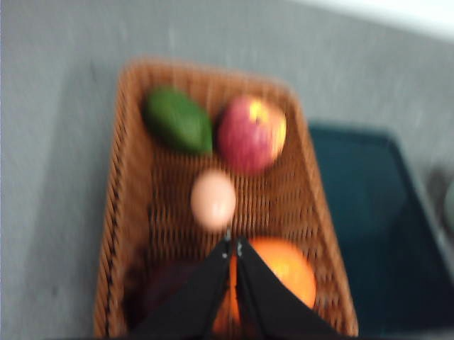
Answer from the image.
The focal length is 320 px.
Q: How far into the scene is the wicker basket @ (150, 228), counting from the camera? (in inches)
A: Relative to the camera, the wicker basket @ (150, 228) sits at a depth of 11.8 in.
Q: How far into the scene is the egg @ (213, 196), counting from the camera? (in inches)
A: Relative to the camera, the egg @ (213, 196) sits at a depth of 11.5 in.
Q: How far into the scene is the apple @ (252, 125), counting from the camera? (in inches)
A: Relative to the camera, the apple @ (252, 125) sits at a depth of 12.0 in.
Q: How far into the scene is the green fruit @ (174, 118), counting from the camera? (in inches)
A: Relative to the camera, the green fruit @ (174, 118) sits at a depth of 12.0 in.
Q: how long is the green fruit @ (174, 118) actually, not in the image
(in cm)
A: Measured end to end, the green fruit @ (174, 118) is approximately 7.9 cm.
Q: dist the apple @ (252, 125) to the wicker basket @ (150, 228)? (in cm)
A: A straight line from the apple @ (252, 125) to the wicker basket @ (150, 228) would be 13.6 cm long.
